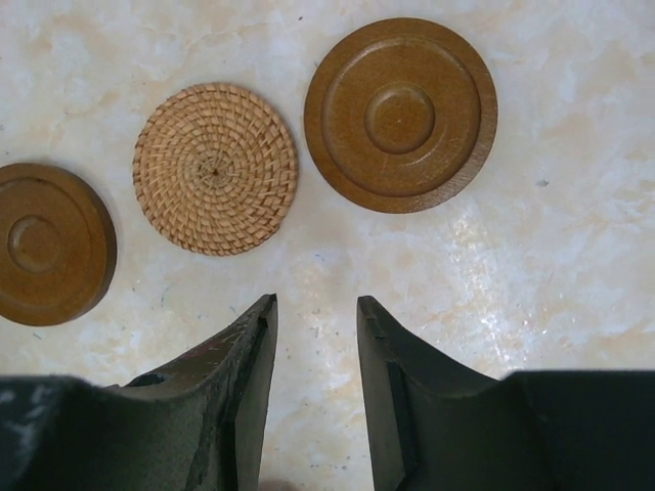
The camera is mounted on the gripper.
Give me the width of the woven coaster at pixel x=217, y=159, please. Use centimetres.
10.6

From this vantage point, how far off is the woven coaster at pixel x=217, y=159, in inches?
9.8

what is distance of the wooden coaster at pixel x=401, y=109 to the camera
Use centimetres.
23.1

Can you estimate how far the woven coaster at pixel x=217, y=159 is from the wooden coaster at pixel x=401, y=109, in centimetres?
11.5

